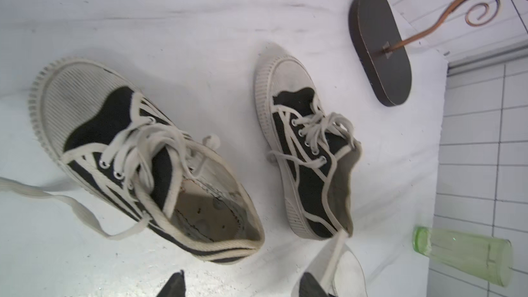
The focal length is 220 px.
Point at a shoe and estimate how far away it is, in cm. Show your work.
Location: (315, 146)
Edge pixels: (272, 155), (353, 131)
Size in pixels = √((353 − 272)² + (155 − 131)²) = 84 px
True size ≈ 10.0 cm
Distance = focal length × true size ÷ size in pixels = 220 × 10.0 ÷ 84 = 26.2 cm
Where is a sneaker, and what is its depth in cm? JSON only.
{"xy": [106, 134], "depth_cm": 16.4}
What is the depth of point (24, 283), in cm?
18.7
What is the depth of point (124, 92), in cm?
17.3
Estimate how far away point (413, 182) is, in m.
0.527
